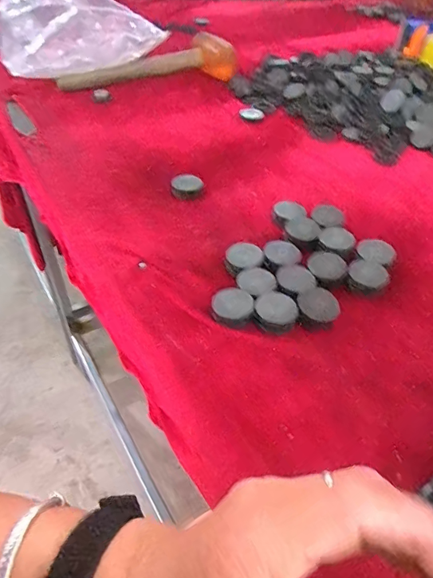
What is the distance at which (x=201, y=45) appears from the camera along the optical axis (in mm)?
768

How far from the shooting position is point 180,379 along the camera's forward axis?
0.348 meters

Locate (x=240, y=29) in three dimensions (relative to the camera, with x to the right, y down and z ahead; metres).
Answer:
(0.060, -0.634, 1.089)

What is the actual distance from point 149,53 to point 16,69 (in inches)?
8.33

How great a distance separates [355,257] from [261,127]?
0.314 m

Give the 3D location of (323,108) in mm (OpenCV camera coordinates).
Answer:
(160, -268, 659)

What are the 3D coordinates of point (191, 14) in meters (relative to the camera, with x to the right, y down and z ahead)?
(-0.061, -0.681, 1.108)

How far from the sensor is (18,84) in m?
0.691

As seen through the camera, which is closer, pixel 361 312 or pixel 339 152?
pixel 361 312

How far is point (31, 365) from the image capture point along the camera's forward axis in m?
1.231

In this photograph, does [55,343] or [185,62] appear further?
[55,343]

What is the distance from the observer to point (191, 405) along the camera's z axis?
35.0 cm

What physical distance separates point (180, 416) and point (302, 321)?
0.125m

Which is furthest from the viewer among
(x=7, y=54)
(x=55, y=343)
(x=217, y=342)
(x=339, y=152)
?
(x=55, y=343)

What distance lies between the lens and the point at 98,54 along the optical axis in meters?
0.780

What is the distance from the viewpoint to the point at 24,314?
1.359 m

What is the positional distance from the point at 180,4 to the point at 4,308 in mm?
1007

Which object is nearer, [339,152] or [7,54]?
[339,152]

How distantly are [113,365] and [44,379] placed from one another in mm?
181

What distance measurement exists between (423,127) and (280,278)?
39.2 cm

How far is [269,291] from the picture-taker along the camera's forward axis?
1.209 ft

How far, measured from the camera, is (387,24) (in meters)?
1.112

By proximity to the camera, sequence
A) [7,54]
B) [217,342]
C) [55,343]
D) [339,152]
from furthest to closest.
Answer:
1. [55,343]
2. [7,54]
3. [339,152]
4. [217,342]
